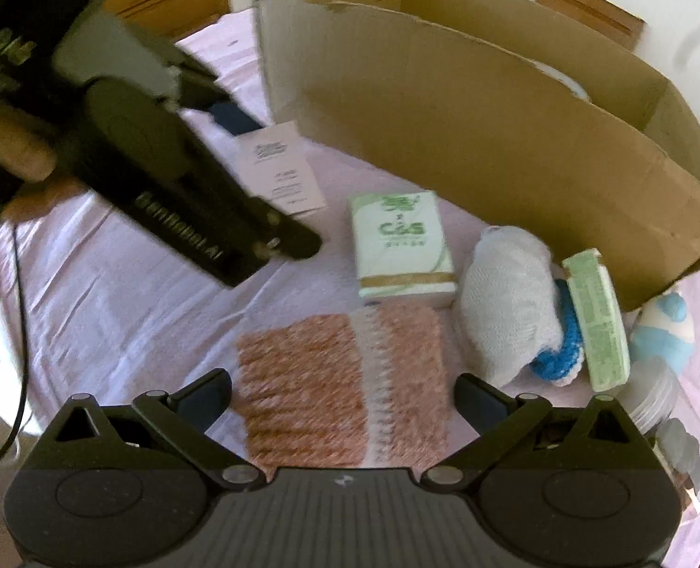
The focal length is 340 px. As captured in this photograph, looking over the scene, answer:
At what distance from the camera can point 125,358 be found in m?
0.154

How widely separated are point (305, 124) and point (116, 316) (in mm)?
178

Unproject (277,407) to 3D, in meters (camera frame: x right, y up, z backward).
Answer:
(-0.025, -0.043, -0.113)

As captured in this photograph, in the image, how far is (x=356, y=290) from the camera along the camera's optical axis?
0.587ft

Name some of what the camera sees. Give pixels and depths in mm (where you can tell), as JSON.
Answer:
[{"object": "white knitted sock", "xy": [508, 310]}, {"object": "blue-white toy", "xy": [668, 323]}, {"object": "green carton", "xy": [597, 318]}, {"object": "orange-pink knitted sock", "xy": [341, 384], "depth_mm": 115}]

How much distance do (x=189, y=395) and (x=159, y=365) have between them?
0.076 metres

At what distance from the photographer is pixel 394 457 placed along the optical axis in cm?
10.9

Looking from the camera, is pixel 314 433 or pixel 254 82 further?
pixel 254 82

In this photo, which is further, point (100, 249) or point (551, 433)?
point (100, 249)

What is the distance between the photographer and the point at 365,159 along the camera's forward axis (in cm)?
22.6

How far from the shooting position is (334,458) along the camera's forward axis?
0.356ft

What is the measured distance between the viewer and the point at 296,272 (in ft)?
0.601

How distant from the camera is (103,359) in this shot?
152 millimetres

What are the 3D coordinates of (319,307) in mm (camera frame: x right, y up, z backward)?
(-15, -12, -174)

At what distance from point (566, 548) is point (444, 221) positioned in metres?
0.190

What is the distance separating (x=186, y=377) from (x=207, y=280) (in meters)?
0.055

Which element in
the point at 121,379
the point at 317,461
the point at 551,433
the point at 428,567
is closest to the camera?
the point at 428,567

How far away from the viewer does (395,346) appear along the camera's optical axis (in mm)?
122
